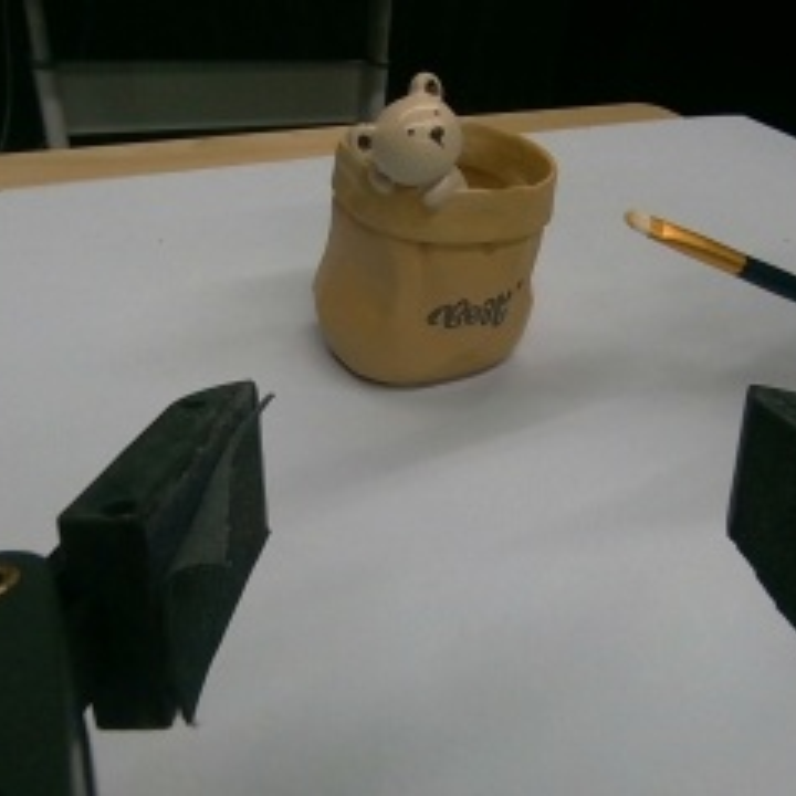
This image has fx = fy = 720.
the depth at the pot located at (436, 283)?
around 9.5 inches

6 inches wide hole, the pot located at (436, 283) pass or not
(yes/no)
yes

